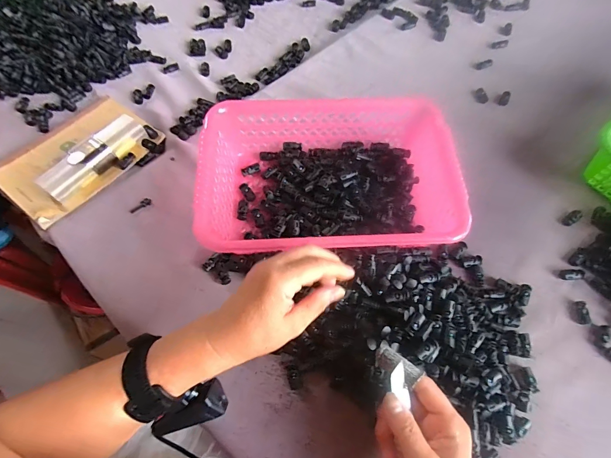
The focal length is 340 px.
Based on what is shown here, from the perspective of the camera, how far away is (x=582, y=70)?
634mm

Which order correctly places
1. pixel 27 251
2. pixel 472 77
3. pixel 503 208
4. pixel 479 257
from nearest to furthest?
pixel 479 257 < pixel 503 208 < pixel 472 77 < pixel 27 251

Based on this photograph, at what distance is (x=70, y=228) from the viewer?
17.60 inches

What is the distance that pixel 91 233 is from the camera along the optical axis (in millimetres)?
441

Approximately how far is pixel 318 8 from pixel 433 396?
0.760 metres

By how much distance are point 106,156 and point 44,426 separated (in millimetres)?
355

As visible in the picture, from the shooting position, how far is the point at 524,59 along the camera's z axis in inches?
24.95

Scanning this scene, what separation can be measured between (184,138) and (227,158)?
10.9 cm

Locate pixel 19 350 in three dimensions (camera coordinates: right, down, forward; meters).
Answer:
(-0.879, 0.376, 1.033)

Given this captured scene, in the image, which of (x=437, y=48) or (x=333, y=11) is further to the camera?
(x=333, y=11)

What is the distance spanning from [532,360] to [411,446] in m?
0.220

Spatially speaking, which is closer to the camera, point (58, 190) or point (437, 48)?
point (58, 190)

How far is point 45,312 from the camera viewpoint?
1.072 m

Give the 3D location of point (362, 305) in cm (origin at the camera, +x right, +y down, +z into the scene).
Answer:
(6.5, 8.7, 37.6)

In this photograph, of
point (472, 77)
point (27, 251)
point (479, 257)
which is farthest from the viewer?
point (27, 251)

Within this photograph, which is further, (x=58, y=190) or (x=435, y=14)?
(x=435, y=14)

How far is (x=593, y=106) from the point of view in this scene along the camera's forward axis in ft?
1.918

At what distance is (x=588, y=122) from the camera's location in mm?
559

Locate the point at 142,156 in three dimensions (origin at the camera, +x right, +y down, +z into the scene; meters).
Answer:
(-0.243, -0.106, 0.516)

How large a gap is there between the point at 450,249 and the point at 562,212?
188 mm

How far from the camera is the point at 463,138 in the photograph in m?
0.550

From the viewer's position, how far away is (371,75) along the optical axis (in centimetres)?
59.8

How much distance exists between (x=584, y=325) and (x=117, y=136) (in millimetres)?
666
